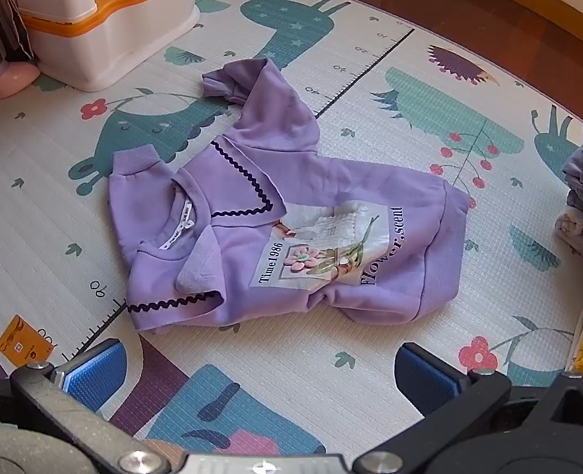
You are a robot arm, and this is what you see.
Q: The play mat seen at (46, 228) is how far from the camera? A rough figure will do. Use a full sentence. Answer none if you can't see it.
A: Along the camera's viewing axis, the play mat seen at (46, 228) is 546 mm out.
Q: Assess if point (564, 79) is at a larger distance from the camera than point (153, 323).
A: yes
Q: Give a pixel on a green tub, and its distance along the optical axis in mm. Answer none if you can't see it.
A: none
